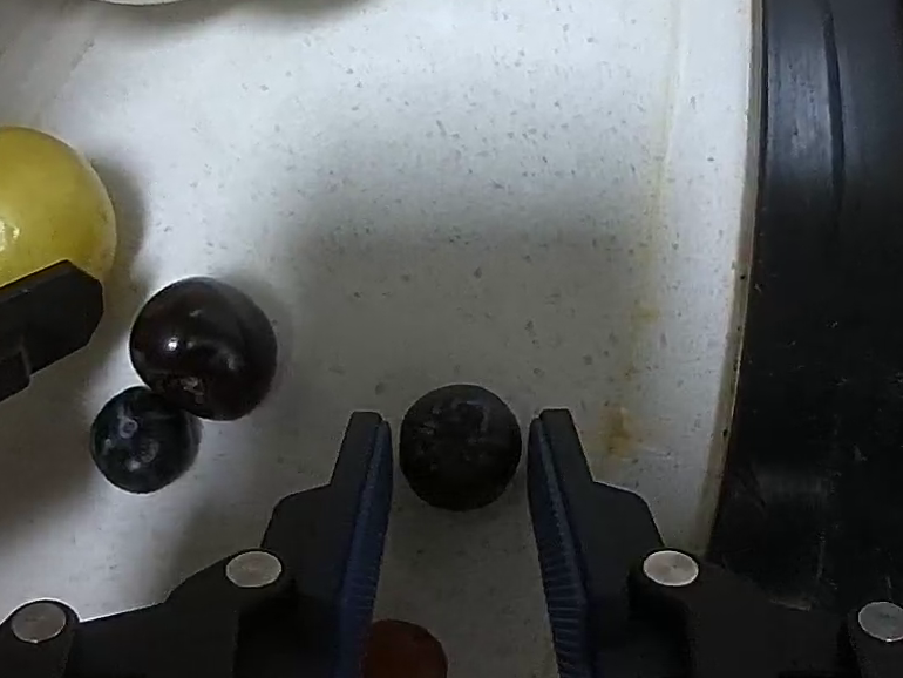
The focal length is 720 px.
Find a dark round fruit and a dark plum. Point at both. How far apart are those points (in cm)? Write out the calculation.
Dark round fruit: at (461, 446), depth ≈ 11.9 cm
Dark plum: at (205, 348), depth ≈ 12.6 cm
Gap across the image ≈ 4.9 cm
Depth gap = 12.6 − 11.9 = 0.7 cm
Straight-line distance = √(gap across the image² + depth gap²) = √(4.9² + 0.7²) = 4.9 cm
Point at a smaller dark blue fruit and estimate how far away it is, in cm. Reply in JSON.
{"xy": [144, 440], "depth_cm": 12.9}
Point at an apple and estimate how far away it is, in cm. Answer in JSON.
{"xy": [18, 219], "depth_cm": 12.9}
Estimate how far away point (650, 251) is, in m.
0.148
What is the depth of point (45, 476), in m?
0.140
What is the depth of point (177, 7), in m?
0.218
